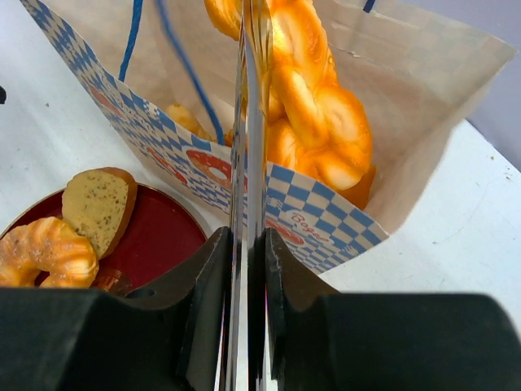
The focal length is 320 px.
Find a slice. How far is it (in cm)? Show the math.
Location: (98, 199)
Edge pixels: (75, 230), (134, 178)
Size in pixels = √((134 − 75)² + (230 − 178)²) = 79 px
Real size ≈ 9.8 cm
Distance = focal length × real size ÷ size in pixels = 320 × 9.8 ÷ 79 = 39.7 cm
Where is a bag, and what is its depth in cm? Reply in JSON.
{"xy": [420, 68], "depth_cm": 23.6}
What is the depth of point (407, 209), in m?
0.169
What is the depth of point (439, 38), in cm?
21.2
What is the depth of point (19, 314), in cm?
3.2
